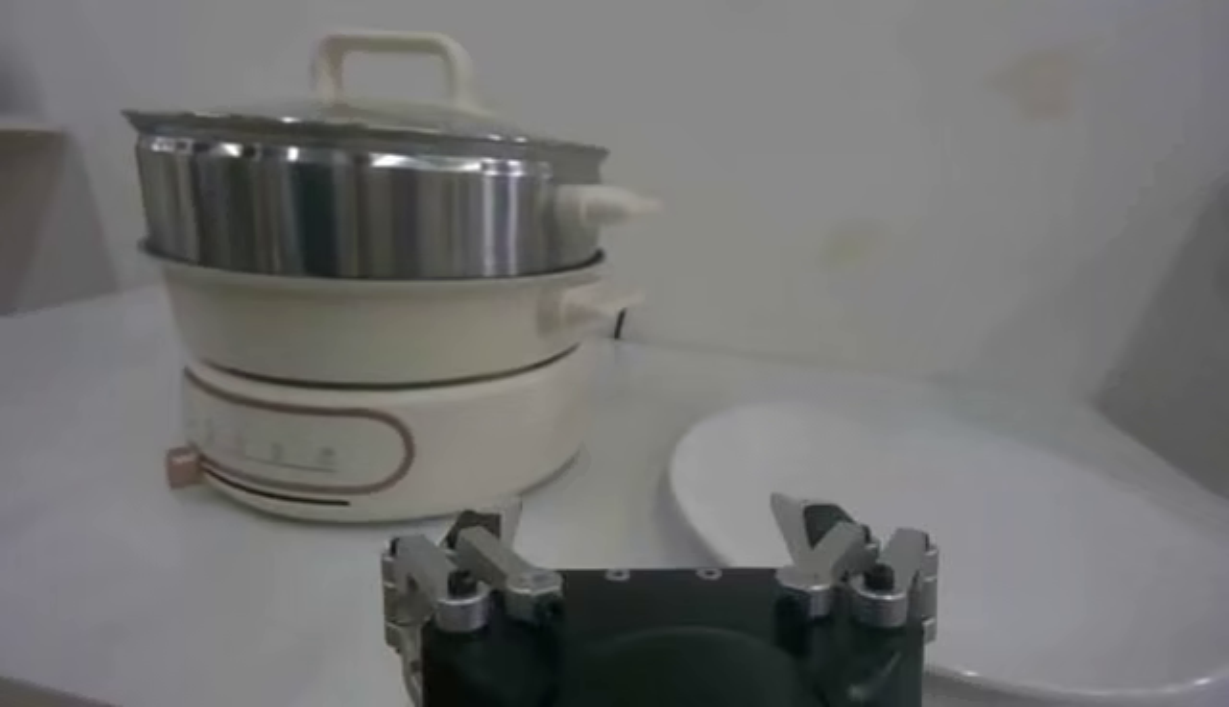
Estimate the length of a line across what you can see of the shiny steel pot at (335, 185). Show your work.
Real size ≈ 25.1 cm
Edges: (137, 155), (605, 155)
Apparent size = 605 − 137 = 468 px
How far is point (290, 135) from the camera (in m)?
0.295
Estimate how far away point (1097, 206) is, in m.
0.655
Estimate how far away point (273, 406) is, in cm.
33.7
